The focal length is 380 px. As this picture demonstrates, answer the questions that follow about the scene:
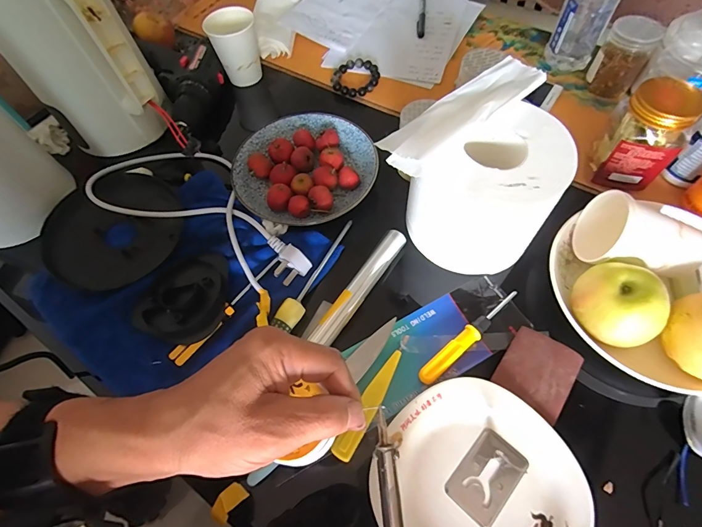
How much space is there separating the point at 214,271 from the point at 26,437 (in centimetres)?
23.8

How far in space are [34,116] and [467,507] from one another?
2.408 feet

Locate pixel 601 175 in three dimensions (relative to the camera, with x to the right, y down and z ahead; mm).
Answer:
(295, -104, 442)

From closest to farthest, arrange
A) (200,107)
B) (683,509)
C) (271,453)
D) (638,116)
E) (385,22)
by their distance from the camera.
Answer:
1. (271,453)
2. (683,509)
3. (638,116)
4. (200,107)
5. (385,22)

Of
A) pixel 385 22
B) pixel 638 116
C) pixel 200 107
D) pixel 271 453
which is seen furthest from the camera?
pixel 385 22

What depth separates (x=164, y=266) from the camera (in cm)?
42.3

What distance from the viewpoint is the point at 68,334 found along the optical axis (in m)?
0.39

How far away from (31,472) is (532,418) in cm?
35.5

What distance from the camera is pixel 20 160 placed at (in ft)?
1.61

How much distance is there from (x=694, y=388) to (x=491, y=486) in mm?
192

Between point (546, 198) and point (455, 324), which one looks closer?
point (546, 198)

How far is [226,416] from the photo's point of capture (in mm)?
197

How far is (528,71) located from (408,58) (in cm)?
25.5

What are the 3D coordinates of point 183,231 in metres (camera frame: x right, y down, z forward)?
(-0.199, -0.038, 0.445)

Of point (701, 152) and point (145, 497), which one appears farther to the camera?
point (145, 497)

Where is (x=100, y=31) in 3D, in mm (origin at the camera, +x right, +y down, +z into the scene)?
(-256, -237, 384)

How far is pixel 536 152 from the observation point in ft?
1.10

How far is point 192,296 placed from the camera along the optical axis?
39.5cm

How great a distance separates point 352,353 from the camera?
37.4cm

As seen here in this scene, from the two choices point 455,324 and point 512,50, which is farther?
point 512,50

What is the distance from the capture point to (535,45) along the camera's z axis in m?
0.59

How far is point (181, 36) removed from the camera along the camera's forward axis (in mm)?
677

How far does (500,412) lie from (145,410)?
11.21 inches
